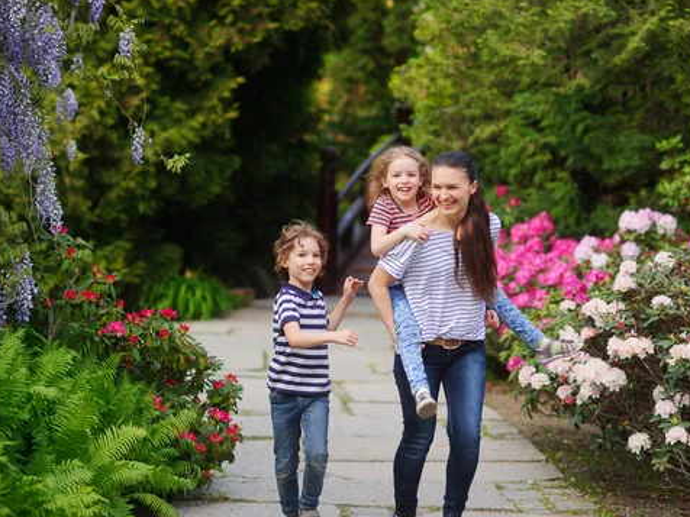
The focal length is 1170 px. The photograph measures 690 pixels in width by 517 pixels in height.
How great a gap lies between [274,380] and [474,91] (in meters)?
5.87

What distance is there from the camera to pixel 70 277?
18.2 ft

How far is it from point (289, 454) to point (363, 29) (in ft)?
44.7

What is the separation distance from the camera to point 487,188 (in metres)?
10.4

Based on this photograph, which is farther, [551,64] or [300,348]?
[551,64]

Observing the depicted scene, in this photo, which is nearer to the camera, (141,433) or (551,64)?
(141,433)

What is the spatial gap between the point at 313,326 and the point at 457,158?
0.87m

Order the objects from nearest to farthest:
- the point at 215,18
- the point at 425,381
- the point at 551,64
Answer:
the point at 425,381 → the point at 551,64 → the point at 215,18

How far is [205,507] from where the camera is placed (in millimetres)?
5259

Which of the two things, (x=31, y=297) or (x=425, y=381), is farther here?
(x=31, y=297)

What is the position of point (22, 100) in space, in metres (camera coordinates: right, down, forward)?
(-1.41, -0.69, 5.16)

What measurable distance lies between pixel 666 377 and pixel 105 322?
2.60m

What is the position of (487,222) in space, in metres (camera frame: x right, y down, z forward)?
(0.56, -0.14, 4.56)

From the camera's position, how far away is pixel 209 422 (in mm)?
5531

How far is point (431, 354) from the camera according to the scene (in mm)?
4507

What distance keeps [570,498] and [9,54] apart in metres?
3.31

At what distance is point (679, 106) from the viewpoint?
323 inches

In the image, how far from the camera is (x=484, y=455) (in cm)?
651

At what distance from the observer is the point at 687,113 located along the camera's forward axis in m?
8.13

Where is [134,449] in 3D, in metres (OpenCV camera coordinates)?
(-0.87, 0.79, 4.87)

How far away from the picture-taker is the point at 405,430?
4.60 m

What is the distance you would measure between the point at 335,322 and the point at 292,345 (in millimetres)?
281

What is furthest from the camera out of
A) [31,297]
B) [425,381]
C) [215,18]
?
[215,18]
